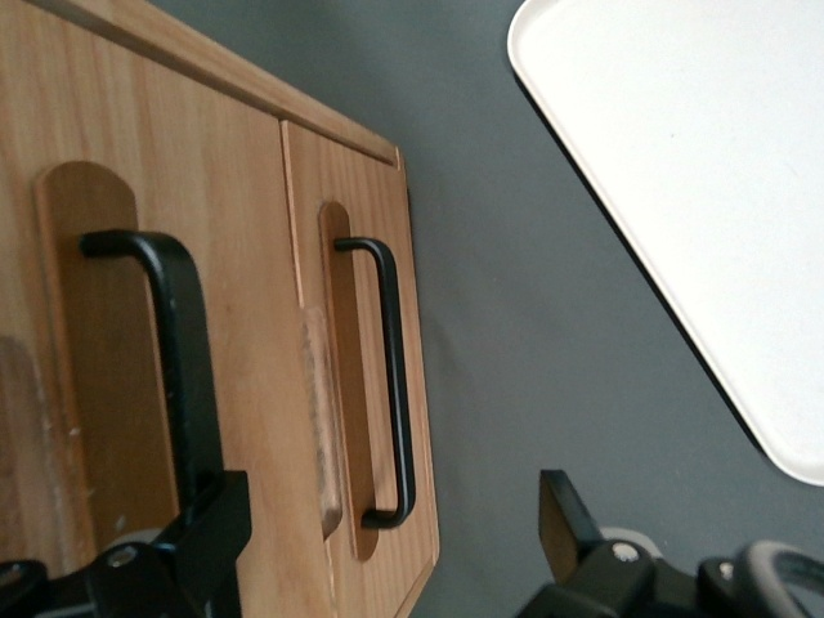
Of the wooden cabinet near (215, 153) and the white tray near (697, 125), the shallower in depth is the wooden cabinet.
